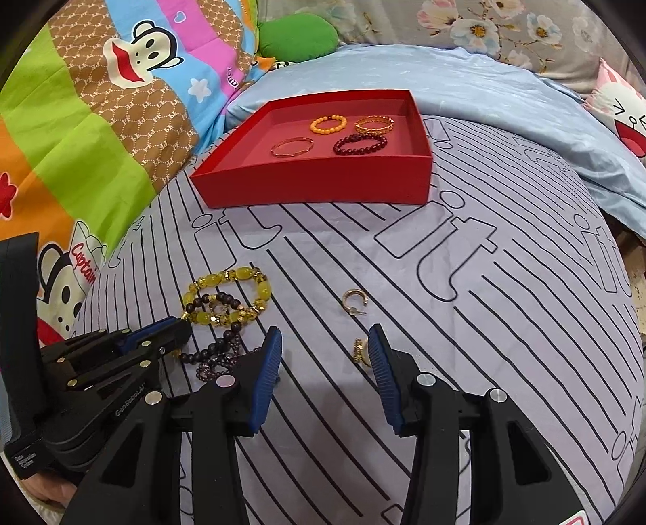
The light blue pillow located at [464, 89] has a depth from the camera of 33.9 cm.
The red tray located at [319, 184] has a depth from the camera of 21.2 cm.
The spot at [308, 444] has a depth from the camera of 12.1 cm.
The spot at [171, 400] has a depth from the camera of 6.9 cm.
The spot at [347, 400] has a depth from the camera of 13.4 cm.
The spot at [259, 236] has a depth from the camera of 22.2 cm.
